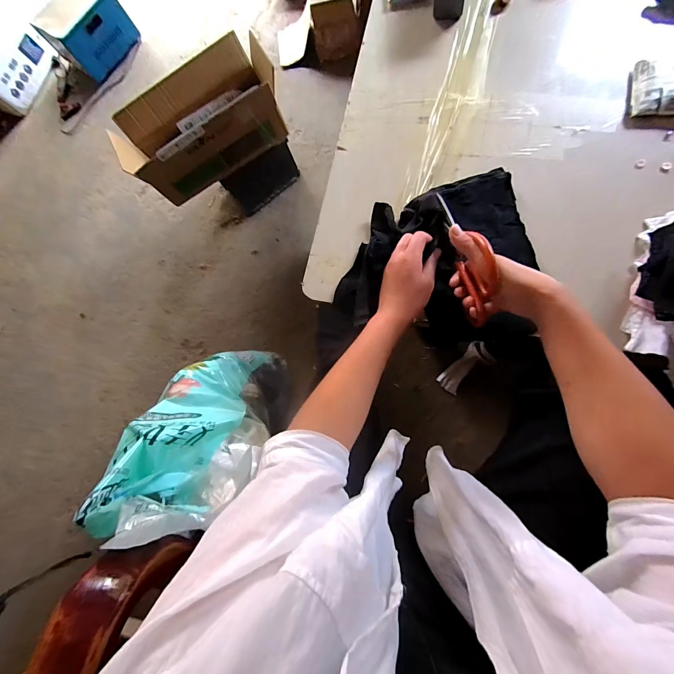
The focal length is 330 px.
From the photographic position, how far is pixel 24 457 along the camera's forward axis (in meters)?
1.110

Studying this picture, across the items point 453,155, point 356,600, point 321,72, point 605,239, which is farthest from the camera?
point 321,72

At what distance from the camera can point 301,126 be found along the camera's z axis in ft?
3.605

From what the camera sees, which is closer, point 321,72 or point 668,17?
point 668,17

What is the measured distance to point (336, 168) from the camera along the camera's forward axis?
0.567 m

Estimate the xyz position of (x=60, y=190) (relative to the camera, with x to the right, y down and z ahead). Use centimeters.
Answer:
(-103.4, -55.1, 122.2)

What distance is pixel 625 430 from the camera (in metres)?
0.283

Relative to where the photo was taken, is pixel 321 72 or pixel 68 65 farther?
pixel 68 65

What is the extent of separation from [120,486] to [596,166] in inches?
34.97

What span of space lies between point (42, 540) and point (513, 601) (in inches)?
63.19

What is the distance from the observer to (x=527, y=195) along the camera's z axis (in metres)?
0.492

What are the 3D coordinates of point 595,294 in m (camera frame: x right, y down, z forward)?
(0.354, -0.059, 0.447)

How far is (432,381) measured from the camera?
89.6 cm

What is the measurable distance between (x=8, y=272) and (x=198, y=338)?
917 mm

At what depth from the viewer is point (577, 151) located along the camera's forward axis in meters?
0.492

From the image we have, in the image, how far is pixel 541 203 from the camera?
1.597 feet

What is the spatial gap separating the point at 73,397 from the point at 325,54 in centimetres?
143.7

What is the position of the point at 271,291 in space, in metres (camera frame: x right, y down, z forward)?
(-0.206, -0.144, 1.034)

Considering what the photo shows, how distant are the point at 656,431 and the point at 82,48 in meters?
1.839

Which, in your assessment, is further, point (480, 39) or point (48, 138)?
point (48, 138)

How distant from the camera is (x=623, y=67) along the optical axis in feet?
1.622

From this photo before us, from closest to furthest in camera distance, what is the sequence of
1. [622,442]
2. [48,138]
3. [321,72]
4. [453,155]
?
[622,442] → [453,155] → [321,72] → [48,138]

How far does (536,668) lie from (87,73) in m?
1.961
